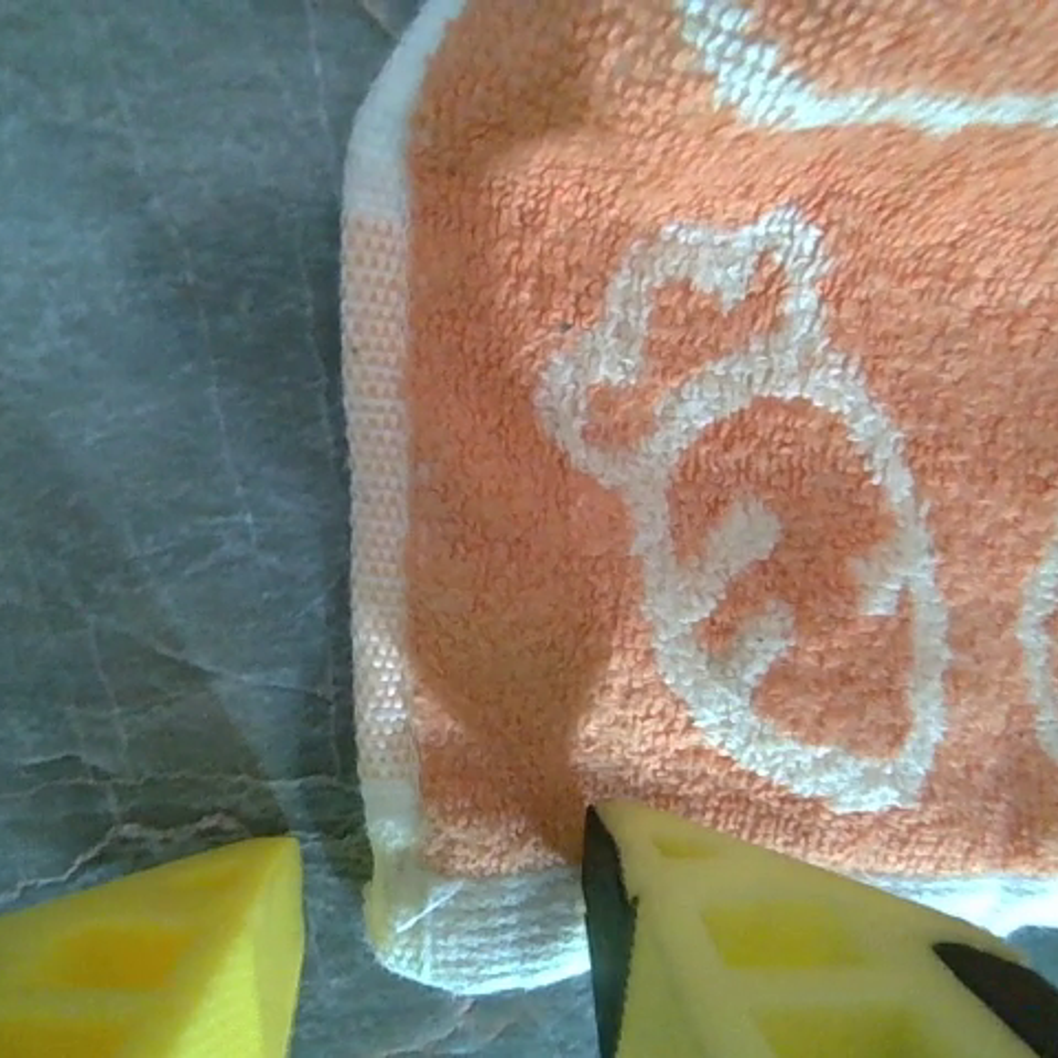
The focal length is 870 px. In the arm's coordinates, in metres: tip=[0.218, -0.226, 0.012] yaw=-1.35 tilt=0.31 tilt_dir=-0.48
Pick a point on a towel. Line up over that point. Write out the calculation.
Towel: at (746, 298)
Spot straight below the gripper: (438, 844)
Gap right in the image ≈ 0.031 m
Gap up in the image ≈ 0.058 m
Image right, in the arm's axes = (cos(yaw), sin(yaw)) = (cos(-1.35), sin(-1.35)) = (0.219, -0.976)
Image up, in the arm's axes = (-sin(yaw), cos(yaw)) = (0.976, 0.219)
Move = gap right × image right + gap up × image up = 0.031 × (0.219, -0.976) + 0.058 × (0.976, 0.219) = (0.063, -0.018) m
Target = tip + move = (0.218, -0.226) + (0.063, -0.018) = (0.281, -0.244) m
Distance to move = √(0.063² + (-0.018)²) = 0.066 m
Lined up before moving (within 0.02 m)? 0.066 ≥ 0.02, so no
